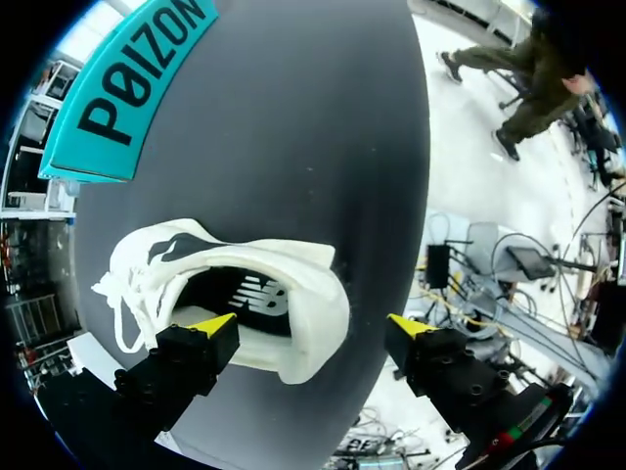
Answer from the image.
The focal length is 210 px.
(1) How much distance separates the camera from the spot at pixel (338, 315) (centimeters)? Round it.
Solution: roughly 11 centimeters
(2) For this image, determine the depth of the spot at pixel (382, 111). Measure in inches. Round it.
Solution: roughly 7 inches
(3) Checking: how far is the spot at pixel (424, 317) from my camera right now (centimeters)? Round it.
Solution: roughly 80 centimeters
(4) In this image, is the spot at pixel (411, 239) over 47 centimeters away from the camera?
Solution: no
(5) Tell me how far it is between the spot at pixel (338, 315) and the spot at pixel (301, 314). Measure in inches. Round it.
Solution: roughly 1 inch
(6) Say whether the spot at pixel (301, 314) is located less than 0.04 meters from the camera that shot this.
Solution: no
